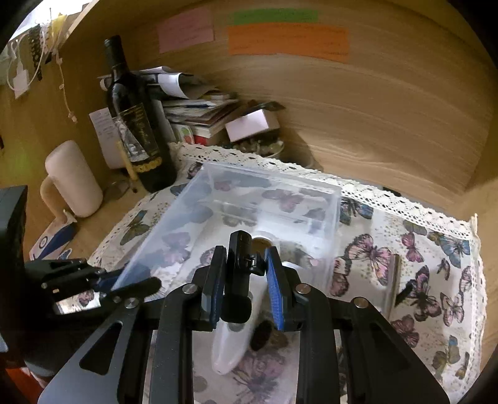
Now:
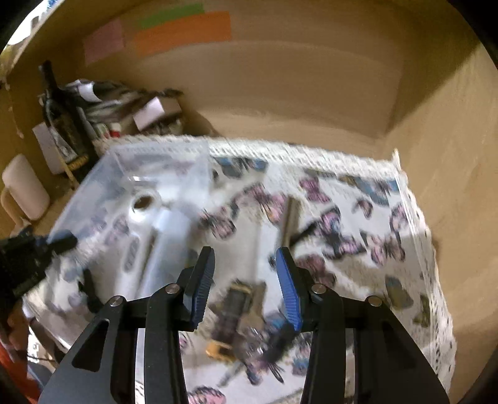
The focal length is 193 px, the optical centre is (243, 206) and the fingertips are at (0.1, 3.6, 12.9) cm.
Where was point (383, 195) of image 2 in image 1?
[458, 255]
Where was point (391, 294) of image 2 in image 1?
[449, 352]
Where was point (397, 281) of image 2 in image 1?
[456, 340]
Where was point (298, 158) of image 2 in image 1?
[398, 208]
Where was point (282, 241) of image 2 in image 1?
[390, 302]
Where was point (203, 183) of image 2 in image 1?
[326, 230]
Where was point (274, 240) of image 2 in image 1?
[381, 299]
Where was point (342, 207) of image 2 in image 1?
[430, 268]
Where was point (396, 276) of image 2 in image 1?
[456, 335]
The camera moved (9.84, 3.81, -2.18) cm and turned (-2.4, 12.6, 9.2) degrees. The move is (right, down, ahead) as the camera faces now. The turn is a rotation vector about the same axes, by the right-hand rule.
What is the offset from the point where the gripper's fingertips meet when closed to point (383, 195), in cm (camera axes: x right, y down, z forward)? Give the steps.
Same point in image 1: (458, 255)
Lens distortion: too large to triangulate
Depth ≈ 25.4 cm
Right of the camera ≈ 22.9 cm
Down from the camera ≈ -1.8 cm
Offset = (right, down, depth) - fingertips = (22.9, -1.8, 25.4) - (0.1, 3.6, 12.9) = (22.8, -5.4, 12.5) cm
Between the fingers? no
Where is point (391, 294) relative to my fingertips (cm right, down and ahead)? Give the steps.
Same point in image 1: (449, 352)
Lens distortion: too large to triangulate
Depth ≈ 15.2 cm
Right of the camera ≈ 16.7 cm
Down from the camera ≈ 10.0 cm
Offset = (right, down, depth) - fingertips = (16.7, 10.0, 15.2) - (0.1, 3.6, 12.9) = (16.6, 6.4, 2.3) cm
Between the fingers? no
